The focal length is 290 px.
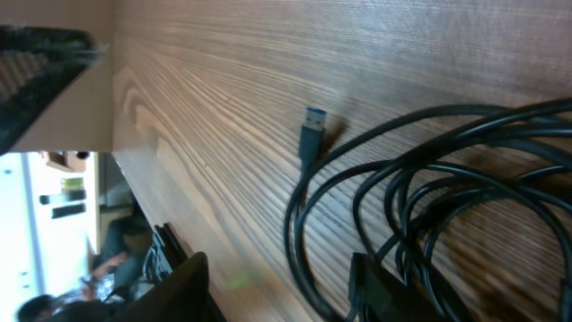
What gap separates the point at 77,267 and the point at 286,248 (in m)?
2.805

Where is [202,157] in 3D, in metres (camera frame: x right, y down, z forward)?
(-0.091, -0.003, 0.327)

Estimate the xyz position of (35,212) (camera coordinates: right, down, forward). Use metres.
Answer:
(-1.744, 0.366, 2.018)

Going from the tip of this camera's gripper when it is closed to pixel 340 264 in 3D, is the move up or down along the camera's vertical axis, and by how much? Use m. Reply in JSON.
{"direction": "down", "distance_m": 0.032}

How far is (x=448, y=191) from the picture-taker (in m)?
0.130

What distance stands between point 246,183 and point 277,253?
0.067 m

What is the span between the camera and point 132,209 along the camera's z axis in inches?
83.05

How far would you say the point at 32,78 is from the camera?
0.141 m

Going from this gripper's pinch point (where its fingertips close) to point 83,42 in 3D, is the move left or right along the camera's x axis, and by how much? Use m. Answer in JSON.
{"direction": "left", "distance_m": 0.103}

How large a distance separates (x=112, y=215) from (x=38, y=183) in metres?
0.491

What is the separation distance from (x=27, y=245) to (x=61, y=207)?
520mm

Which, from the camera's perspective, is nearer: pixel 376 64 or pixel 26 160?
pixel 376 64

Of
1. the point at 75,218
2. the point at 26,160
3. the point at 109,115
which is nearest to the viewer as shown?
the point at 109,115

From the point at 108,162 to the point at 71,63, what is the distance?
2.117 metres

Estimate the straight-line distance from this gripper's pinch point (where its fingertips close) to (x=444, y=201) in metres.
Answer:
0.082

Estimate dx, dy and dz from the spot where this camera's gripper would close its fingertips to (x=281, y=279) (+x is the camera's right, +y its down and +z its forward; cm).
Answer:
(-0.1, 6.1, 13.9)

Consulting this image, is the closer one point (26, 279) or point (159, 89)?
point (159, 89)

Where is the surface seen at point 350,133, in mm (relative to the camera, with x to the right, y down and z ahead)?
(40, -16, 172)

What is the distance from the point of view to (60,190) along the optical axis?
73.07 inches

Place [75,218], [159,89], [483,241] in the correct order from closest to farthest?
[483,241]
[159,89]
[75,218]

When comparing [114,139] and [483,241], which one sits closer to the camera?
[483,241]

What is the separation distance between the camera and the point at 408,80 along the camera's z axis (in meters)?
0.143

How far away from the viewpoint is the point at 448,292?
0.129m

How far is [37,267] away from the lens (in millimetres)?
2188

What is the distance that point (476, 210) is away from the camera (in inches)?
4.91

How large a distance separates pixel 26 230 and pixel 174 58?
2.462m

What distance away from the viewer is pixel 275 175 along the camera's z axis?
0.753 ft
